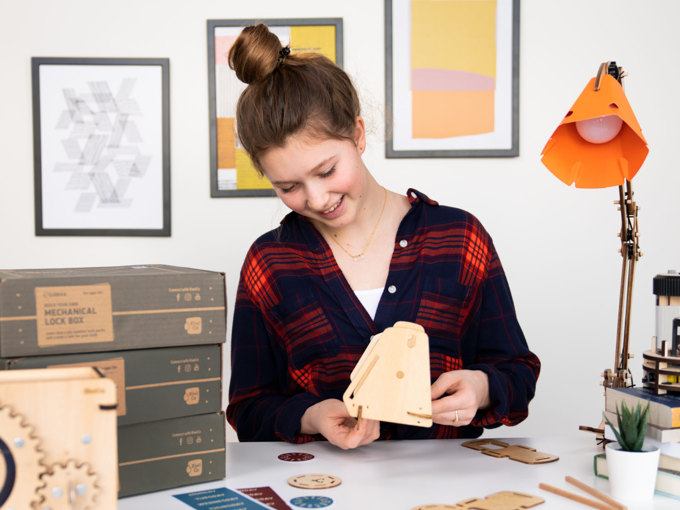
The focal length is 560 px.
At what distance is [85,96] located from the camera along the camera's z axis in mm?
2014

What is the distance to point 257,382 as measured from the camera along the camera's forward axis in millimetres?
1299

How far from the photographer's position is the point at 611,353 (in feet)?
6.75

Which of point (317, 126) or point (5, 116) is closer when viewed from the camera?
point (317, 126)

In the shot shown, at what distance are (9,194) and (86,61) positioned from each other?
0.55 meters

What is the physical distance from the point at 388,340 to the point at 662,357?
1.39ft

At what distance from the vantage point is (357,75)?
1993 millimetres

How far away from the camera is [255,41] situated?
1.15 m

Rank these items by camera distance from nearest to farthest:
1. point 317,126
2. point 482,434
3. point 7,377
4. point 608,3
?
point 7,377, point 317,126, point 482,434, point 608,3

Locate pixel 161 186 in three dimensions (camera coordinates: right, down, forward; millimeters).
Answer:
(-646, -246, 2041)

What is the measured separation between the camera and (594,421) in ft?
6.76

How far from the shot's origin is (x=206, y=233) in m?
2.06

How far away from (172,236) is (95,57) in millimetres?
692

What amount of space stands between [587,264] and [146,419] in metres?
1.72

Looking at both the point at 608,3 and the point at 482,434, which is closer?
the point at 482,434

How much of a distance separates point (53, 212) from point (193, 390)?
1.47m

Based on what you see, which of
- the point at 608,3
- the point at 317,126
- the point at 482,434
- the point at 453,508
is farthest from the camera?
the point at 608,3

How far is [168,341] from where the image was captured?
83cm

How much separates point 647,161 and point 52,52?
2175 millimetres

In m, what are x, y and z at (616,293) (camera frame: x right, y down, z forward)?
(1.01, 0.14, 2.05)

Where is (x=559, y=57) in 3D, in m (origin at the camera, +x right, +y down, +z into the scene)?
(0.79, -0.71, 2.01)

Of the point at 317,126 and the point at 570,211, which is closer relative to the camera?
the point at 317,126

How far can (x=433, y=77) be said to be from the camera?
2.01 m
